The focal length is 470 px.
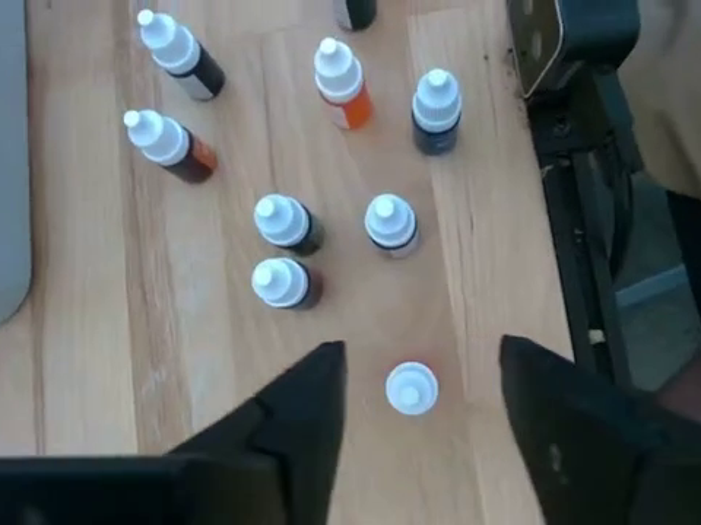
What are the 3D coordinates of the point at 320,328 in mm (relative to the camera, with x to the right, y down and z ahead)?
(-12, 28, 199)

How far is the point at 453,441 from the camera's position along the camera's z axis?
185mm

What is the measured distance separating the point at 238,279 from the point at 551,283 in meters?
0.131

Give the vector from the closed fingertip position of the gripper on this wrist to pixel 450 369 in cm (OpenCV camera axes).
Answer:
(2.4, 2.3, 8.1)

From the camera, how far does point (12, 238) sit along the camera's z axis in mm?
215

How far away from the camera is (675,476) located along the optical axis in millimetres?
51

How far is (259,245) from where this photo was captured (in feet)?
0.684

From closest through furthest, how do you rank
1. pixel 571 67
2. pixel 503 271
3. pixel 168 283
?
1. pixel 571 67
2. pixel 503 271
3. pixel 168 283

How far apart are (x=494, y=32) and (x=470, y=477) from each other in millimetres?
188

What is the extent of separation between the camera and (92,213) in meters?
0.223

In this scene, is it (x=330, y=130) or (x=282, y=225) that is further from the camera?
(x=330, y=130)

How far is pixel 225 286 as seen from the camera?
0.208 m

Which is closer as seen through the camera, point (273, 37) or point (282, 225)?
point (282, 225)

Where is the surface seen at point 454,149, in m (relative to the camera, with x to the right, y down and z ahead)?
(0.045, -0.048, 0.200)

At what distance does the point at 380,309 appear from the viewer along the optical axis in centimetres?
19.6

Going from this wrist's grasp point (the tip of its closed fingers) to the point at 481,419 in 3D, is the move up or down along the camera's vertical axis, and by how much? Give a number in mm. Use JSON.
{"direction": "down", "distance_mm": 42}

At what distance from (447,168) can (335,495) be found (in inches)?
5.61

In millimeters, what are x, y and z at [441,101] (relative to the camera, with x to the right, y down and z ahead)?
(31, -55, 160)

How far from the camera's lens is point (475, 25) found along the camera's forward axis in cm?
20.6

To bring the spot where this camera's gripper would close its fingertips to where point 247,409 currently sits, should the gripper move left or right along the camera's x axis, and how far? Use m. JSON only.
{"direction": "left", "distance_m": 0.032}

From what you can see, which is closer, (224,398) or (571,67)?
(571,67)

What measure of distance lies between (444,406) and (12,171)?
0.713 ft

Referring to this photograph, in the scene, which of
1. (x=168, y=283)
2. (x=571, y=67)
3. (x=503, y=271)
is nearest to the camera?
(x=571, y=67)

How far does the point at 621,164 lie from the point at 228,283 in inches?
6.32

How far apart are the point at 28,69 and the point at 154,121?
0.375 feet

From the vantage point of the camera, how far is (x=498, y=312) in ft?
0.620

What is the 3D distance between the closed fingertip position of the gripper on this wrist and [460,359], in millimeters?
87
